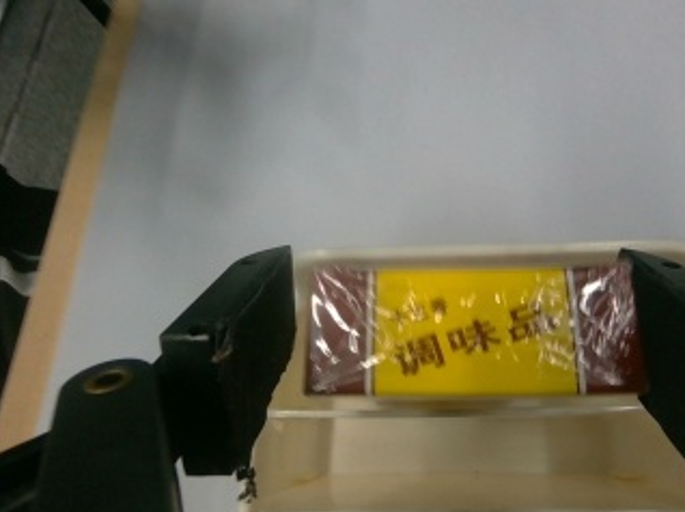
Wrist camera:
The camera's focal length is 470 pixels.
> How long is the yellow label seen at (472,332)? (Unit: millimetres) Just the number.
35
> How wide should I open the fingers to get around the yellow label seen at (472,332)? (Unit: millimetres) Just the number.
21
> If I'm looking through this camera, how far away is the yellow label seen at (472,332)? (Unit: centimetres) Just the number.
8.2
